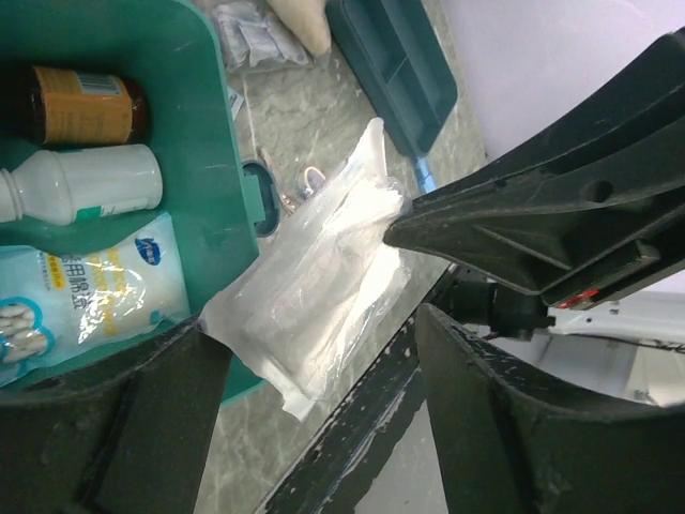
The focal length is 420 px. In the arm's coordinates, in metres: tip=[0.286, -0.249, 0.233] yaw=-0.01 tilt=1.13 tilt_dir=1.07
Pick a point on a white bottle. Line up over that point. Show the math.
White bottle: pixel (58, 187)
Spot straight below the gripper: (344, 312)
Gap right in the picture ≈ -0.057 m
Gap up in the picture ≈ 0.065 m
Picture right, in the arm's axes = (cos(yaw), sin(yaw)) = (cos(-0.01), sin(-0.01)) = (1.000, -0.010)
Picture up, in the arm's axes = (-sin(yaw), cos(yaw)) = (0.010, 1.000)
Move = gap right * picture right + gap up * picture up = -0.057 * (1.000, -0.010) + 0.065 * (0.010, 1.000) = (-0.056, 0.066) m
Target = tip + move = (0.286, -0.249) + (-0.056, 0.066) = (0.230, -0.183) m
Distance to move = sqrt((-0.056)^2 + 0.066^2) = 0.087 m
Already lined up (within 0.02 m)? 0.087 >= 0.02, so no
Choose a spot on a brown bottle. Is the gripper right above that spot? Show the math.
Brown bottle: pixel (56, 106)
Spot straight below the gripper: (344, 312)
Gap right in the picture ≈ -0.060 m
Gap up in the picture ≈ 0.111 m
Picture right, in the arm's axes = (cos(yaw), sin(yaw)) = (cos(-0.01), sin(-0.01)) = (1.000, -0.010)
Picture up, in the arm's axes = (-sin(yaw), cos(yaw)) = (0.010, 1.000)
Move = gap right * picture right + gap up * picture up = -0.060 * (1.000, -0.010) + 0.111 * (0.010, 1.000) = (-0.059, 0.112) m
Target = tip + move = (0.286, -0.249) + (-0.059, 0.112) = (0.227, -0.137) m
Distance to move = sqrt((-0.059)^2 + 0.112^2) = 0.127 m
Lined up (within 0.02 m)? 0.127 >= 0.02, so no
